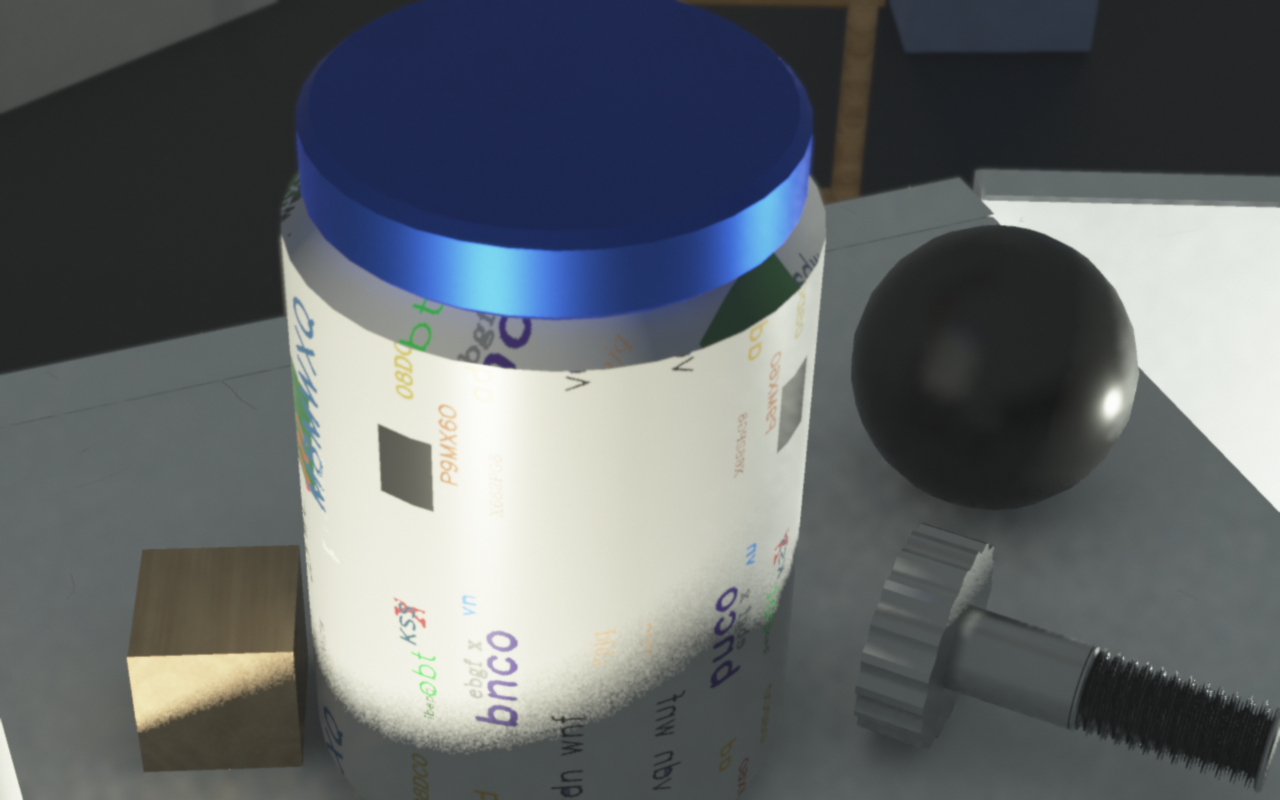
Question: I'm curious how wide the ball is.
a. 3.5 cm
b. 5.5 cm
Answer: b

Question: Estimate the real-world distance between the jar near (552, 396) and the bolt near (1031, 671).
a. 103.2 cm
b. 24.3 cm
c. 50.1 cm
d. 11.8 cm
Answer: d

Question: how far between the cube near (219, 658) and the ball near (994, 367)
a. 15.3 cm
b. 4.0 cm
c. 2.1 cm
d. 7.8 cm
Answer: a

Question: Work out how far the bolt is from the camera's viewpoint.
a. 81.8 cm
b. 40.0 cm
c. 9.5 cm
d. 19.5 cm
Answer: b

